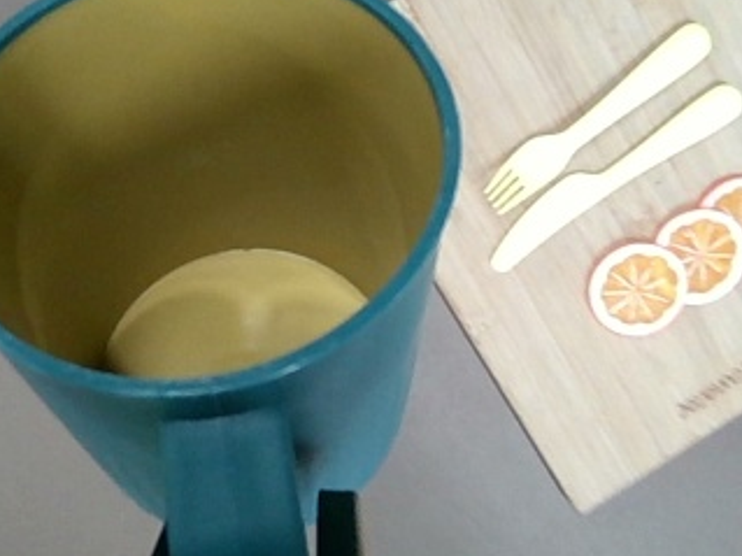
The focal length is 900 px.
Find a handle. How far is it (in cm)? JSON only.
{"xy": [678, 54], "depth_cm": 51.3}
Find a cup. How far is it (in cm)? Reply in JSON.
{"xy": [187, 180], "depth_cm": 20.4}
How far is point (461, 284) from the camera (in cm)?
52.6
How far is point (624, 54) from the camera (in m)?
0.515
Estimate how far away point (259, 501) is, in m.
0.118
